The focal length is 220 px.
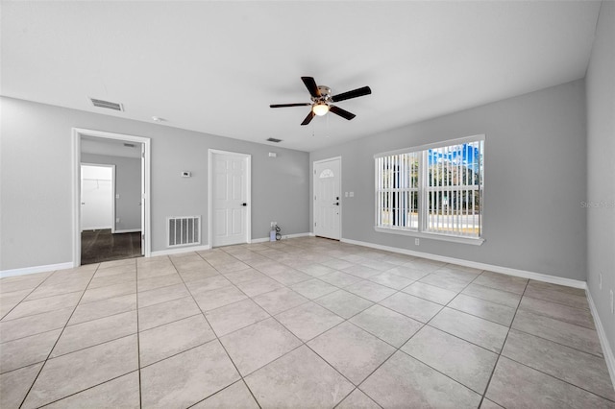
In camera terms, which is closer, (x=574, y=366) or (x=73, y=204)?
(x=574, y=366)

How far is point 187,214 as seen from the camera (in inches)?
184

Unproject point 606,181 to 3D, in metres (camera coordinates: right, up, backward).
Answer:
(2.29, 0.17, -1.68)

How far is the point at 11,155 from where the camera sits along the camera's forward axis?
10.4 feet

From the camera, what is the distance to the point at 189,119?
4090mm

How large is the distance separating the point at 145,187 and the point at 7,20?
9.03 ft

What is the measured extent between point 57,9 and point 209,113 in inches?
82.5

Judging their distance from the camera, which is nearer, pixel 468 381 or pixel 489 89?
pixel 468 381

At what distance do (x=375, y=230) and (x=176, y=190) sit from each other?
4.38m

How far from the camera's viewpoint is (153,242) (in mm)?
4289

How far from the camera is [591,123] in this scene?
2324 mm

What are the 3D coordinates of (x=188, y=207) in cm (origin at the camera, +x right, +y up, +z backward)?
(-255, -7, -470)

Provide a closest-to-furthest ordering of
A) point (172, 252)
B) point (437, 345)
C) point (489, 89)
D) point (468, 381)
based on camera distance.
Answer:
point (468, 381) → point (437, 345) → point (489, 89) → point (172, 252)

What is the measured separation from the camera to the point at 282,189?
20.3ft

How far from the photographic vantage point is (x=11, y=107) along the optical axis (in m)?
3.18

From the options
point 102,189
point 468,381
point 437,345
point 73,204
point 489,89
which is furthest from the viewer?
point 102,189

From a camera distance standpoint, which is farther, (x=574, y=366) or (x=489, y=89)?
(x=489, y=89)

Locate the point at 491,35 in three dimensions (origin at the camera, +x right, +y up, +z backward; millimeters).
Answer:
(1674, 1543, -1994)

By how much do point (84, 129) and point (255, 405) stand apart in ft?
15.9

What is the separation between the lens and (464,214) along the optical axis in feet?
11.9

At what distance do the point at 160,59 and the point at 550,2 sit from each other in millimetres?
3501

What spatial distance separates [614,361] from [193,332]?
112 inches

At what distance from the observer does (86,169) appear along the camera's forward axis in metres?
7.82
